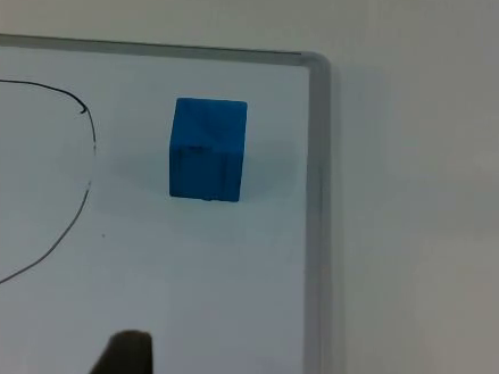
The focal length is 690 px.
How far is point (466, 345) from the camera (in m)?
0.409
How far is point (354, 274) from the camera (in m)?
0.443
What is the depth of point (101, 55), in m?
0.590
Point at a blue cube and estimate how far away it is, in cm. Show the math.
Position in the image: (209, 127)
Edges: (203, 199), (210, 100)
Span in the image = sqrt((210 - 203)**2 + (199 - 100)**2) = 99 px
Real span ~ 6.8 cm
Depth = focal length * real span / span in the image = 690 * 6.8 / 99 = 47.4 cm
